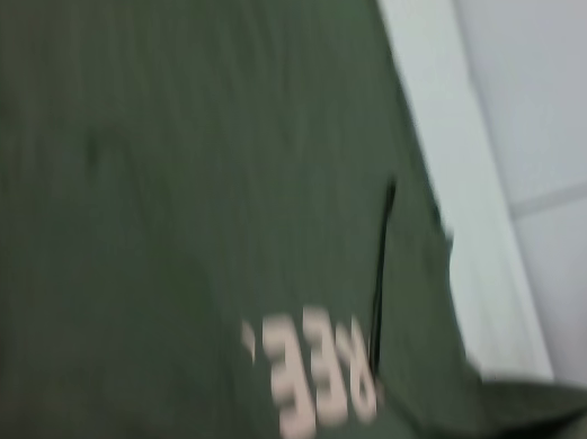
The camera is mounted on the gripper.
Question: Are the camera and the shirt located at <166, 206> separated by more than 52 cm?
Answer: nope

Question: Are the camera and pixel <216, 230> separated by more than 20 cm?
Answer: yep

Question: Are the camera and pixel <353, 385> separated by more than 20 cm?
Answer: yep

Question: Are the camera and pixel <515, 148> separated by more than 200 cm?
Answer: nope

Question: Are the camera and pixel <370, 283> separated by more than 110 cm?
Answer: nope

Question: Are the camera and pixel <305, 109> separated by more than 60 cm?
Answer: nope

